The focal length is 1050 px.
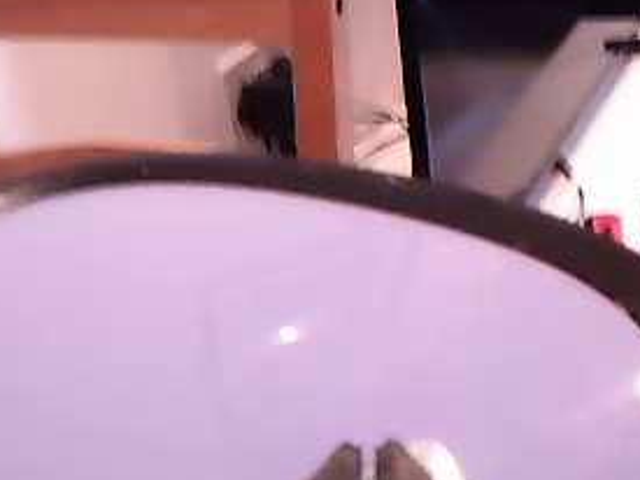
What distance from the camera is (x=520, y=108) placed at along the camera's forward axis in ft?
3.866

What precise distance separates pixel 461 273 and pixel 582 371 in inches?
1.50

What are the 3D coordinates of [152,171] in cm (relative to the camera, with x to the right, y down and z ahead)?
(-4.2, -1.7, 26.3)

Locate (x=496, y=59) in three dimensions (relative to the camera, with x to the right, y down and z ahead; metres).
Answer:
(0.184, -0.188, 1.090)

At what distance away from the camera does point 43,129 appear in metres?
0.926

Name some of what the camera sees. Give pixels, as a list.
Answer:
- silvery button (445,478)

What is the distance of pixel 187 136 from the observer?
3.608 ft

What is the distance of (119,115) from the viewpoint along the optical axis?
3.312 ft

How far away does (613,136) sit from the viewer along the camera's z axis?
124.0 cm

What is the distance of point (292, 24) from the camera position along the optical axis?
63.8 centimetres

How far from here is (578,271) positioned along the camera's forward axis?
0.205 meters

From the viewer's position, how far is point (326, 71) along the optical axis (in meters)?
0.631

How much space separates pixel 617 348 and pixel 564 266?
26 millimetres
